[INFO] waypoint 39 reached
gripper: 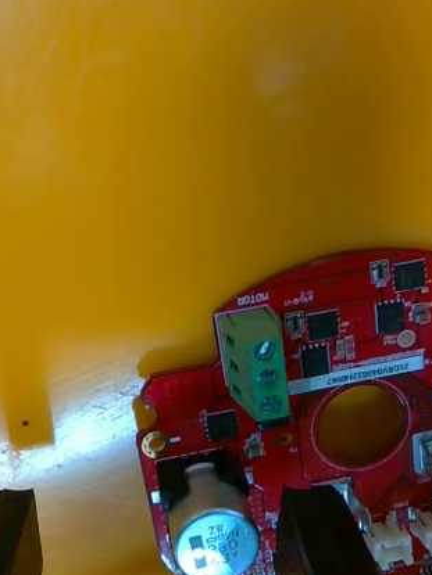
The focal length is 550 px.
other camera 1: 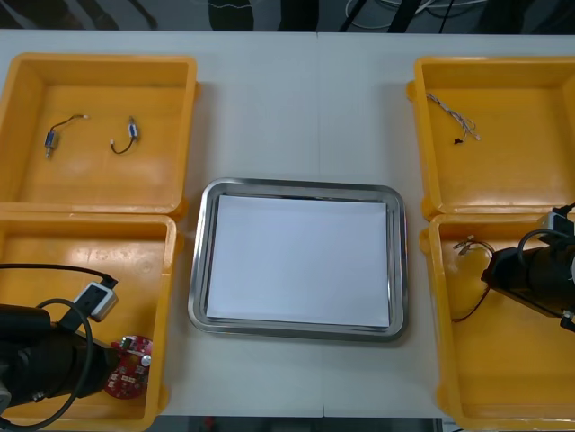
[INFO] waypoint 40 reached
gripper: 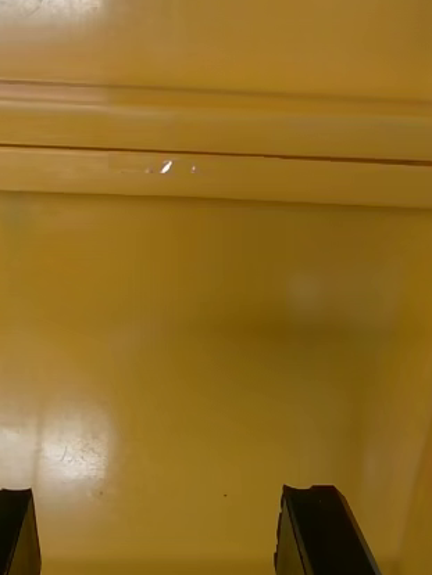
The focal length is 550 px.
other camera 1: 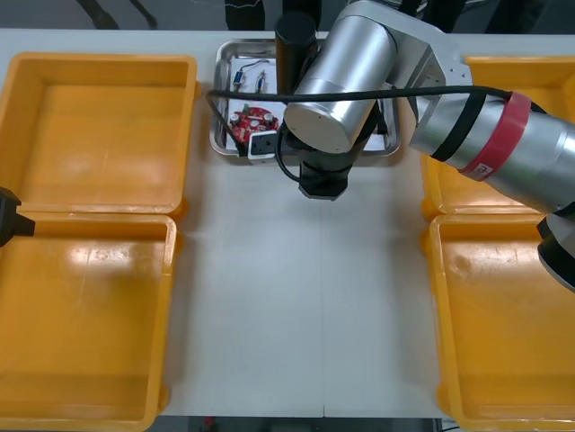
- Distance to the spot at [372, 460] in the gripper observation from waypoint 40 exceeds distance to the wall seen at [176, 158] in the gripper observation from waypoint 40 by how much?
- 139 mm
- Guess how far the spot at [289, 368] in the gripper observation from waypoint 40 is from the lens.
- 293 mm
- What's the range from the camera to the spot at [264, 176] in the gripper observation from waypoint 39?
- 99 mm
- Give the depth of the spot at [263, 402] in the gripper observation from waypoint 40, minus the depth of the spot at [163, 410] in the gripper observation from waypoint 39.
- 188 mm
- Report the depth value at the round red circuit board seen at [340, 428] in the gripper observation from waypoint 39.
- 123 mm
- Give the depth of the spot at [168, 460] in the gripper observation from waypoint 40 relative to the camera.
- 304 mm
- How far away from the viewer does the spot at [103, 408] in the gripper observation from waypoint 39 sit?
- 113 mm
